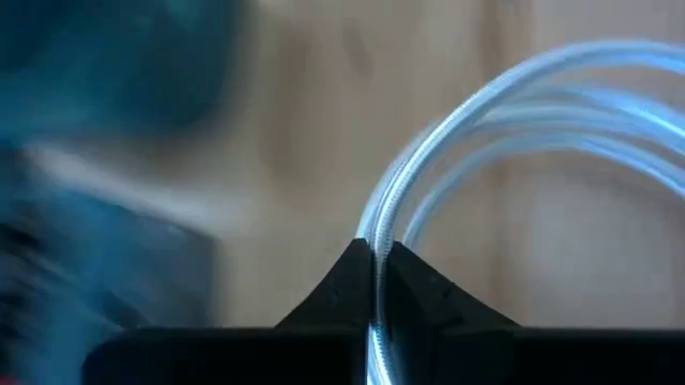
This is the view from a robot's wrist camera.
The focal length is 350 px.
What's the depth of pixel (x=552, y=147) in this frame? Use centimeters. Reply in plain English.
Approximately 14.2 cm.
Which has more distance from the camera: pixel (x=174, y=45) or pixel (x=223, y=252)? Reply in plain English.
Pixel (x=174, y=45) is farther.
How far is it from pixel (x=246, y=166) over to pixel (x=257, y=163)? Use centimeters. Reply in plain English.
Around 0.7 cm, point to point.
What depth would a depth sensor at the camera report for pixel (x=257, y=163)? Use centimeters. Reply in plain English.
Roughly 19.4 cm from the viewpoint.
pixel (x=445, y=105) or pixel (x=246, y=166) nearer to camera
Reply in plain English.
Pixel (x=445, y=105) is closest.
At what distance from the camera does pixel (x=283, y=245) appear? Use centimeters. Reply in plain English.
It's 17.8 cm away.
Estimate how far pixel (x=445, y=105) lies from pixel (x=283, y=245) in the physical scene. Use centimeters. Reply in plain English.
10.6 cm
